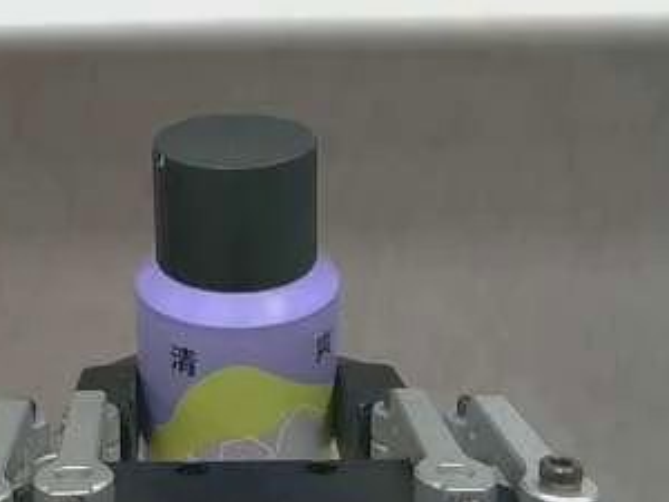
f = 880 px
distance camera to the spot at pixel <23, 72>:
0.426 m
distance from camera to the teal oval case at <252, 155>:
Not in this picture
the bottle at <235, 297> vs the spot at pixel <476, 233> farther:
The spot at pixel <476, 233>
